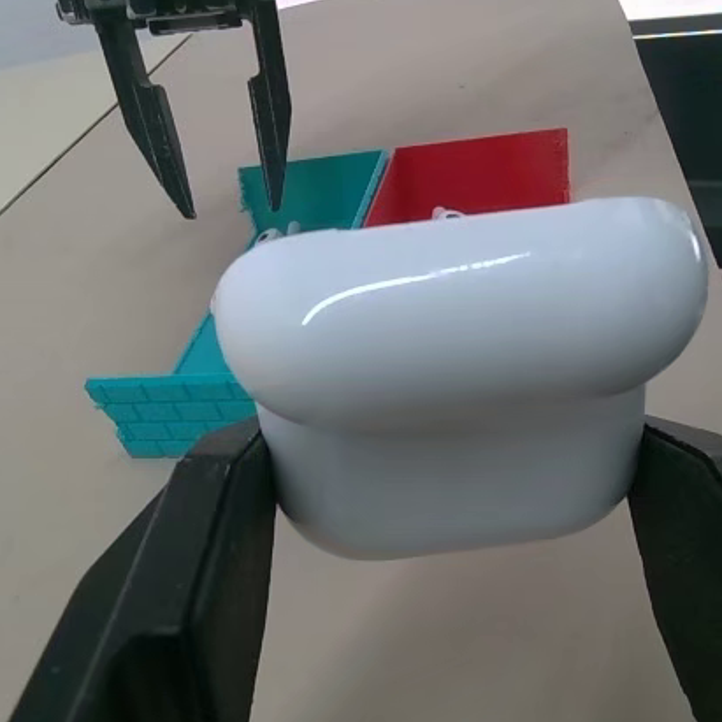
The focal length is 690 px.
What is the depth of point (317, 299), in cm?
6.8
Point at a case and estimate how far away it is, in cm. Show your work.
Position in the image: (455, 390)
Edge pixels: (256, 407), (677, 357)
Span in the image = √((677 - 256)² + (407 - 357)²) = 424 px
Physical span ≈ 4.4 cm
Distance = focal length × physical span / span in the image = 690 × 4.4 / 424 = 7.2 cm
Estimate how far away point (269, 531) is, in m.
0.094
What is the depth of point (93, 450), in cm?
22.8
